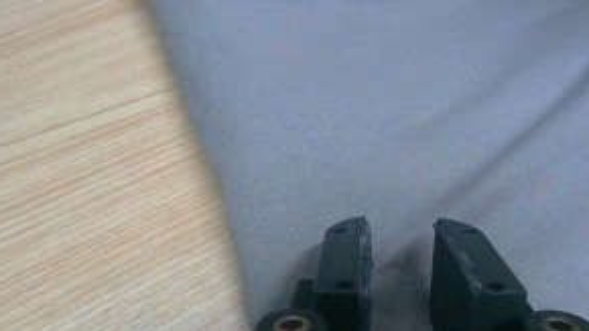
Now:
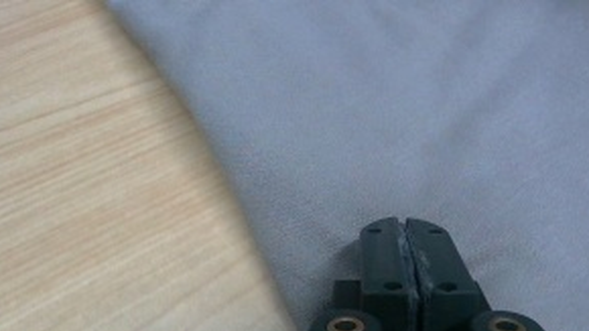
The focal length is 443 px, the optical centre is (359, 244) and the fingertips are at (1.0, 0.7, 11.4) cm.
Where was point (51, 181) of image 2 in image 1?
[65, 198]
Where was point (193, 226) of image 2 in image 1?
[213, 250]
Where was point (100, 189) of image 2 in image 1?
[116, 208]
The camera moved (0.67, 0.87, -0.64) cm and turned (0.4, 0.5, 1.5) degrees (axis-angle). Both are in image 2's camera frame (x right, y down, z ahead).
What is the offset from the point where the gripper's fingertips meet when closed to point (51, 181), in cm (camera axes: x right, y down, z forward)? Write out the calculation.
In image 1: (65, 198)
Lens distortion: small
With the camera's turn undone = (65, 198) rotated by (-0.4, -0.5, -1.5) degrees = (59, 209)
Disparity in y = 209 - 181 = 28 px
Pixels from centre = 209 - 244 = -35 px
Depth = (focal length · move down - pixels from centre · move ahead) / disparity = (443 · 0.87 - (-35) · (-0.64)) / 28 = (385.41 - 22.4) / 28 = 363.01 / 28 = 13.0 cm
Right of the camera ≈ -9.2 cm
Down from the camera ≈ -1.9 cm
Offset = (right, down, depth) - fingertips = (-9.2, -1.9, 13.0) - (1.0, 0.7, 11.4) = (-10.2, -2.6, 1.6) cm
Between the fingers? no
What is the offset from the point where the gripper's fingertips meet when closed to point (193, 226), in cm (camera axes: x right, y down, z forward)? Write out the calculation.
In image 1: (213, 250)
Lens distortion: small
With the camera's turn undone = (213, 250) rotated by (-0.4, -0.5, -1.5) degrees = (209, 257)
Disparity in y = 257 - 226 = 31 px
Pixels from centre = 257 - 244 = 13 px
Depth = (focal length · move down - pixels from centre · move ahead) / disparity = (443 · 0.87 - 13 · (-0.64)) / 31 = (385.41 - (-8.32)) / 31 = 393.73 / 31 = 12.7 cm
Right of the camera = (x - centre x) · depth / focal length = (193 - 359) · 12.7 / 443 = -4.8 cm
Down from the camera = (y - centre y) · depth / focal length = (226 - 244) · 12.7 / 443 = -0.5 cm
Offset = (right, down, depth) - fingertips = (-4.8, -0.5, 12.7) - (1.0, 0.7, 11.4) = (-5.8, -1.2, 1.3) cm
Between the fingers? no
